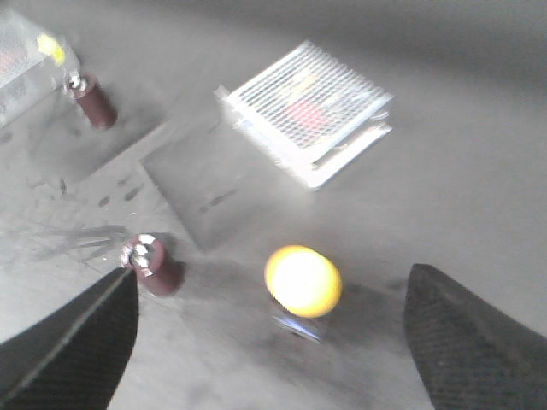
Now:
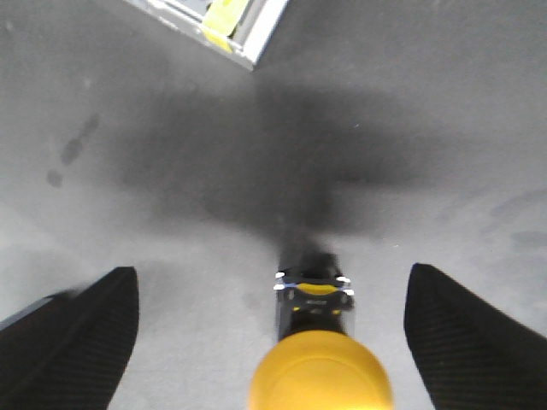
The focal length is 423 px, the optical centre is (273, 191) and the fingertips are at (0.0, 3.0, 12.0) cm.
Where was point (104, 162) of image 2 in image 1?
[229, 209]
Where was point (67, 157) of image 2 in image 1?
[214, 202]
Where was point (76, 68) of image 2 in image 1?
[235, 170]
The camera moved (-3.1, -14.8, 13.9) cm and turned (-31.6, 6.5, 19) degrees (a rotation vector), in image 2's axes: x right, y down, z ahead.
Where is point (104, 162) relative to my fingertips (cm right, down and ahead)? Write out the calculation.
In image 1: (229, 209)
Lens distortion: small
With the camera's turn undone = (229, 209) rotated by (31.6, -6.5, -19) degrees = (137, -16)
Shift in y = -16 - 162 = -178 px
Pixels from centre = -16 - 191 = -207 px
Depth = (focal length * move down - pixels from centre * move ahead) / shift = (423 * (-14.8) - (-207) * 13.9) / (-178) = (-6260.4 - (-2877.3)) / (-178) = -3383.1 / (-178) = 19.0 cm
Right of the camera = (x - centre x) * depth / focal length = (104 - 273) * 19.0 / 423 = -7.6 cm
Down from the camera = (y - centre y) * depth / focal length = (162 - 191) * 19.0 / 423 = -1.3 cm
From the fingertips = (right, down, depth) - fingertips = (-7.6, -1.3, 19.0) - (0.0, 3.0, 12.0) = (-7.6, -4.3, 7.0) cm
Between the fingers? no
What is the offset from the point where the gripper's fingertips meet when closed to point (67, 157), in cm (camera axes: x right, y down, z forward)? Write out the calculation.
In image 1: (214, 202)
Lens distortion: small
With the camera's turn undone = (214, 202) rotated by (31.6, -6.5, -19) degrees = (116, -19)
Shift in y = -19 - 157 = -176 px
Pixels from centre = -19 - 191 = -210 px
Depth = (focal length * move down - pixels from centre * move ahead) / shift = (423 * (-14.8) - (-210) * 13.9) / (-176) = (-6260.4 - (-2919)) / (-176) = -3341.4 / (-176) = 19.0 cm
Right of the camera: about -9.1 cm
Down from the camera: about -1.5 cm
From the fingertips = (right, down, depth) - fingertips = (-9.1, -1.5, 19.0) - (0.0, 3.0, 12.0) = (-9.1, -4.5, 7.0) cm
Between the fingers? no
